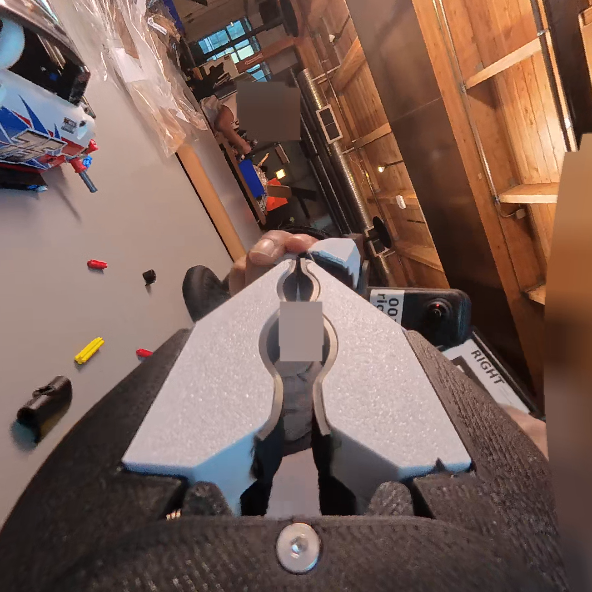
In this image, the depth of point x=124, y=139 is roughly 421 millimeters.
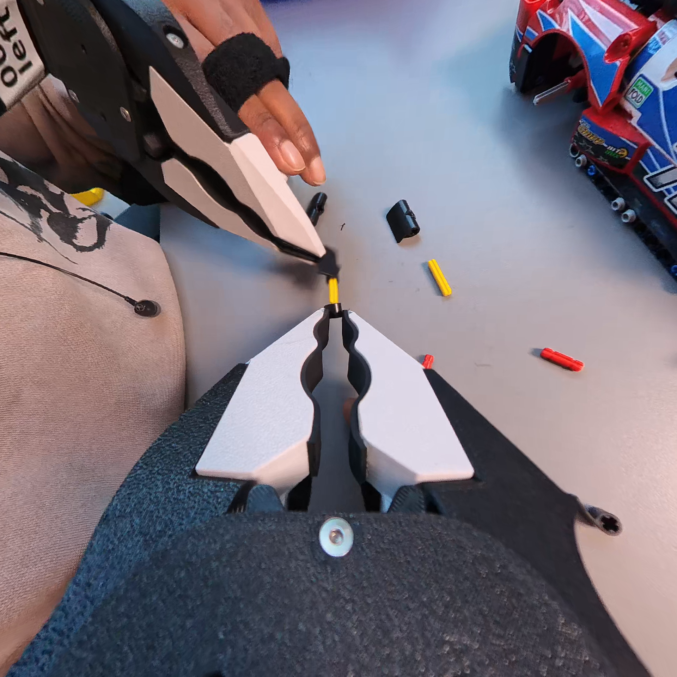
In this image, the depth of point x=636, y=411 is roughly 115 millimeters.
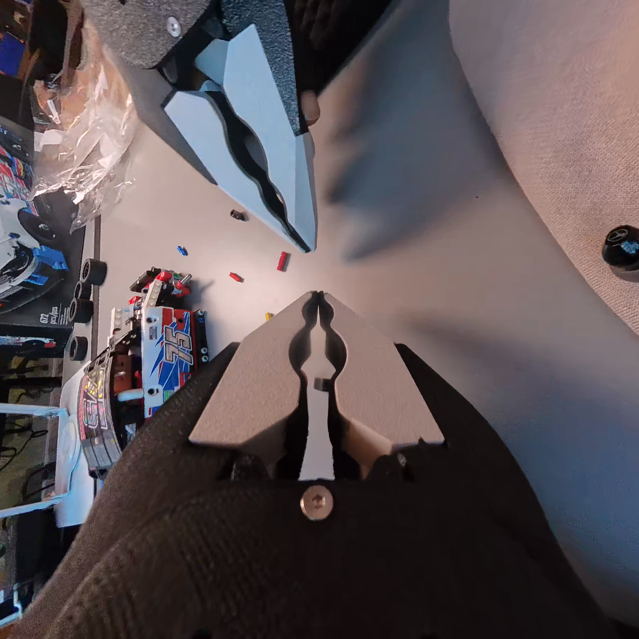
In this image, the depth of point x=43, y=225 is roughly 505 millimeters.
